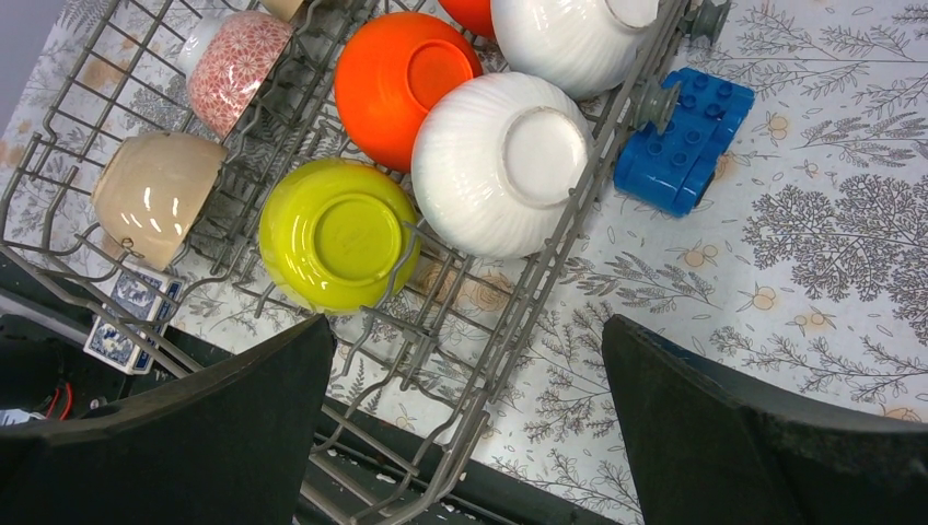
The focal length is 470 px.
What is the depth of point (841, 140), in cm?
29.9
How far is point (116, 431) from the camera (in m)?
0.061
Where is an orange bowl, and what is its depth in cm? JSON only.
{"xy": [407, 59], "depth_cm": 28.9}
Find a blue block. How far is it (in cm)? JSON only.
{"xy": [665, 166], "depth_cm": 29.2}
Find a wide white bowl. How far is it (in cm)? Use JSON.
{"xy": [503, 142], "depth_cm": 24.6}
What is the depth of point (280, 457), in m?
0.109
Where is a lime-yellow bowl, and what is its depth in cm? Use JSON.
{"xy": [333, 234], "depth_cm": 29.0}
